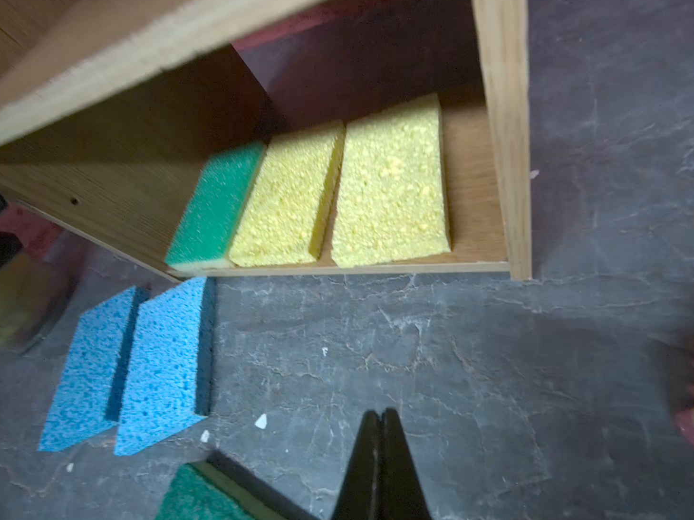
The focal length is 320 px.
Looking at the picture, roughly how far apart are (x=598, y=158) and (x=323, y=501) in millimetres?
253

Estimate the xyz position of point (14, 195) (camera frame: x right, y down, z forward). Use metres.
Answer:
(-0.228, -0.042, 0.241)

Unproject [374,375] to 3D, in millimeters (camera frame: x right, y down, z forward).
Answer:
(18, 66, 199)

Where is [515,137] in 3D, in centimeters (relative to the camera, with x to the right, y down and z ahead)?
(5.8, -4.0, 10.5)

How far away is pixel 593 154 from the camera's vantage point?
7.55 inches

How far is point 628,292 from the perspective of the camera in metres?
0.15

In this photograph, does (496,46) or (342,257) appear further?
(342,257)

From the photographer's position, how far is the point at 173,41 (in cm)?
10.5

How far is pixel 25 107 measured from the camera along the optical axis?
0.508 ft

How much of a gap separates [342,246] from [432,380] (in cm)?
9.3

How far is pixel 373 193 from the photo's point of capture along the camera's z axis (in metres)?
0.22

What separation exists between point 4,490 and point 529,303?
457 mm

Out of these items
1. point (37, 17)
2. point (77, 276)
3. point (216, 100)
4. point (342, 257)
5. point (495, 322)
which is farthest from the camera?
point (77, 276)

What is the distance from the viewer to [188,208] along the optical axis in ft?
1.04

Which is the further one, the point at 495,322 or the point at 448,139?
the point at 448,139

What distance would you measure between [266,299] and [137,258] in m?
0.13

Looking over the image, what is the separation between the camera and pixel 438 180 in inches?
7.73

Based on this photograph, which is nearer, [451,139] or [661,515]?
[661,515]

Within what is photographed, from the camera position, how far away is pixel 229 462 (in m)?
0.22

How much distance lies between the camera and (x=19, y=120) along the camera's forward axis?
164 millimetres

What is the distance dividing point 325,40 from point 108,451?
0.49m

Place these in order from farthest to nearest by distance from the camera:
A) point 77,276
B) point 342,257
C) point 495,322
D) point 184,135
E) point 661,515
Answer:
1. point 77,276
2. point 184,135
3. point 342,257
4. point 495,322
5. point 661,515

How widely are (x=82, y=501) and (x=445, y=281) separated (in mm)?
312
